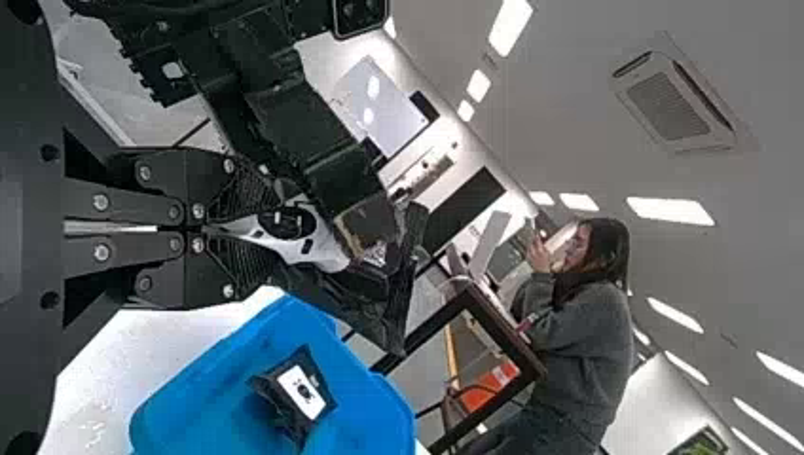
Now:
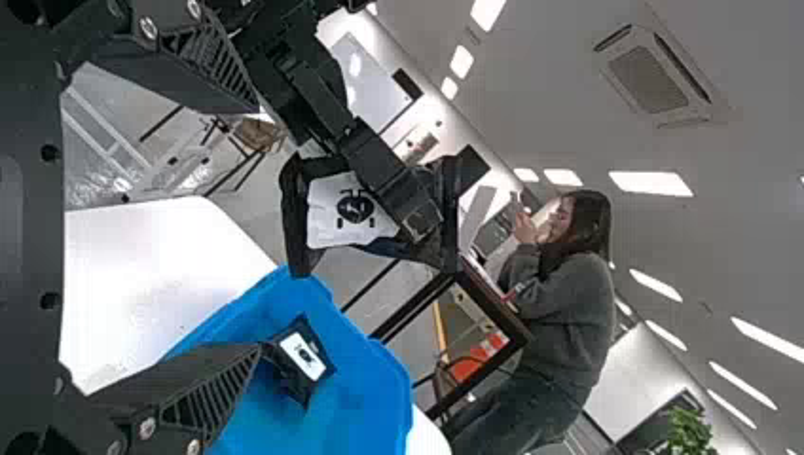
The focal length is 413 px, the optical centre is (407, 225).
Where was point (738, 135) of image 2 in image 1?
[762, 164]
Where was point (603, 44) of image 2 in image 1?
[622, 70]
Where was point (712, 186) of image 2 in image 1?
[734, 216]
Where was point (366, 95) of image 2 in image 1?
[384, 117]
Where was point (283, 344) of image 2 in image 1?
[281, 379]
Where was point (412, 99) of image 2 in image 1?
[429, 121]
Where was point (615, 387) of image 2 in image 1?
[632, 419]
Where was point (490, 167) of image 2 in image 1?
[505, 190]
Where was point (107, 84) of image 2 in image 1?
[132, 102]
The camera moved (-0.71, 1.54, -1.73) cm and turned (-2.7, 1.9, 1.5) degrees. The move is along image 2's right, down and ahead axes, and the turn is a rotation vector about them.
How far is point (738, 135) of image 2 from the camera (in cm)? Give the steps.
Match in image 1: (762, 164)
Lens distortion: small
With the camera's turn undone = (762, 164) rotated by (2.7, -1.9, -1.5) degrees = (740, 137)
Shift in x = 740 - 738 = 2 px, too small to triangulate
Estimated depth ≈ 260.8 cm
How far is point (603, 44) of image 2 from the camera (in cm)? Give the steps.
Match in image 1: (622, 70)
Lens distortion: small
With the camera's turn undone = (622, 70) rotated by (2.7, -1.9, -1.5) degrees = (604, 45)
Shift in x = 604 - 603 = 1 px, too small to triangulate
Estimated depth ≈ 298.4 cm
